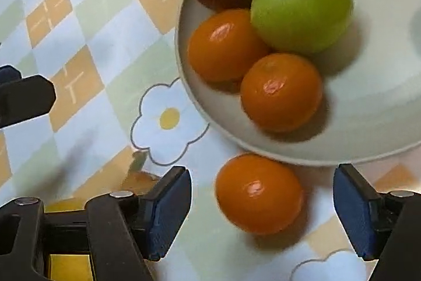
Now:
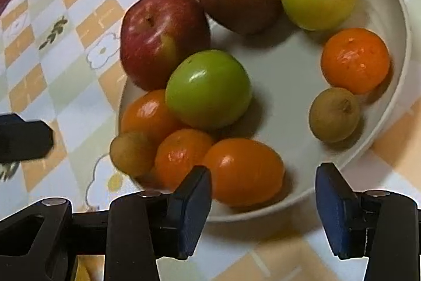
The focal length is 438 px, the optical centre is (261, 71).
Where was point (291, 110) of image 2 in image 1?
[394, 35]
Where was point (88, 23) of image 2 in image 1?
out of view
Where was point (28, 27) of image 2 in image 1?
out of view
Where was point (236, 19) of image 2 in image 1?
out of view
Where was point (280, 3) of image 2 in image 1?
out of view
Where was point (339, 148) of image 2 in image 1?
out of view
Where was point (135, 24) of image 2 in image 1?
out of view
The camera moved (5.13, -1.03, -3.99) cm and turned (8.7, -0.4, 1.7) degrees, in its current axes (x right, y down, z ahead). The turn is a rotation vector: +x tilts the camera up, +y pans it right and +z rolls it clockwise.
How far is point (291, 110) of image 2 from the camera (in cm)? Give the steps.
In image 1: (394, 35)
Lens distortion: too large to triangulate
Depth ≈ 25.3 cm
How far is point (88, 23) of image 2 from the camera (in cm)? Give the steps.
In image 1: out of view, so can't triangulate
Depth ≈ 43.9 cm
